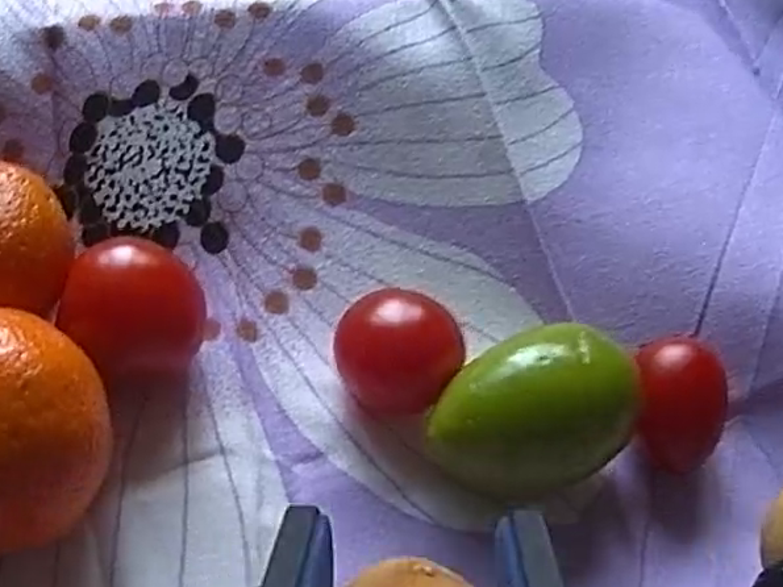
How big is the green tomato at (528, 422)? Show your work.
True size: about 4.2 cm
Edges: (466, 485), (611, 340)
Size in pixels = sqrt((611 - 466)^2 + (485 - 340)^2) = 205 px
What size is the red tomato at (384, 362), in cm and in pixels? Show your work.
True size: about 2.6 cm
Edges: (355, 400), (433, 300)
Size in pixels = sqrt((433 - 355)^2 + (400 - 300)^2) = 127 px
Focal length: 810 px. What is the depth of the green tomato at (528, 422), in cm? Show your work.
Depth = focal length * true size / size in pixels = 810 * 4.2 / 205 = 16.6 cm
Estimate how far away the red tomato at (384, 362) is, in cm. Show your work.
Depth = focal length * true size / size in pixels = 810 * 2.6 / 127 = 16.6 cm
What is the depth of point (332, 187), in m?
0.198
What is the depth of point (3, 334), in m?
0.125
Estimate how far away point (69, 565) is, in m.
0.142
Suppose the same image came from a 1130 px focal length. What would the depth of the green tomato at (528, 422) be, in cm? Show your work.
Depth = focal length * true size / size in pixels = 1130 * 4.2 / 205 = 23.2 cm
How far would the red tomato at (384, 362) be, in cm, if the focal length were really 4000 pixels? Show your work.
Depth = focal length * true size / size in pixels = 4000 * 2.6 / 127 = 81.9 cm
